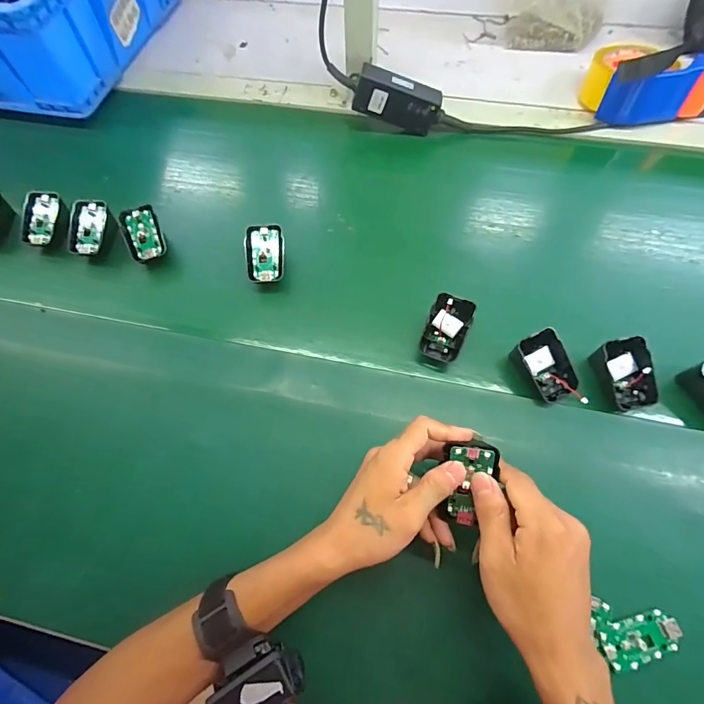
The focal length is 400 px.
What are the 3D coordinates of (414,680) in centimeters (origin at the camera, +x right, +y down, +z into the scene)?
(5.3, 28.5, 34.2)

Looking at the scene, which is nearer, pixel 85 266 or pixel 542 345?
pixel 542 345

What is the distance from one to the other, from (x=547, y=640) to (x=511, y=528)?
0.07 metres

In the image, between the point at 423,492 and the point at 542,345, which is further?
the point at 542,345

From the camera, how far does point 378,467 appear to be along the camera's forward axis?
29.9 centimetres

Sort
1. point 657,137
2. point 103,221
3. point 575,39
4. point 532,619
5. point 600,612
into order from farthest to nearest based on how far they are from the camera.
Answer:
point 575,39 → point 657,137 → point 103,221 → point 600,612 → point 532,619

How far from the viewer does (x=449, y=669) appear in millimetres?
342

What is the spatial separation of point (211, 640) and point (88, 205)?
50.2 cm

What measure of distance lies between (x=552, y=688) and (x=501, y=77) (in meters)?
0.77

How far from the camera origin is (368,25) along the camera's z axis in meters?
0.51

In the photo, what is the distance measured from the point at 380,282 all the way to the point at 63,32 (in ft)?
1.87

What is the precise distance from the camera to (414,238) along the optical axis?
0.69m

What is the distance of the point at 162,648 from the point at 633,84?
2.654 feet

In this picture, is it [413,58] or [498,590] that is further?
[413,58]

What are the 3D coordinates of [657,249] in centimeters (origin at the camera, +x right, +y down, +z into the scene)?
(36.5, -12.2, 48.8)

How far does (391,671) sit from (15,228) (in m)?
0.67

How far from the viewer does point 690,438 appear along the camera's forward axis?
15.97 inches

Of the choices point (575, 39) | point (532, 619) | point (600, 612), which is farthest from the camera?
point (575, 39)

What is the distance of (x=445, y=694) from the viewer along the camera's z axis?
0.34 metres

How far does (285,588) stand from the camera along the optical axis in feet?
0.94

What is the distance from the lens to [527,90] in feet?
2.09

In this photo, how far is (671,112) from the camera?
560 mm

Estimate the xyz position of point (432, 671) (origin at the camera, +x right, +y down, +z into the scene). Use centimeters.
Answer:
(6.9, 27.8, 34.3)
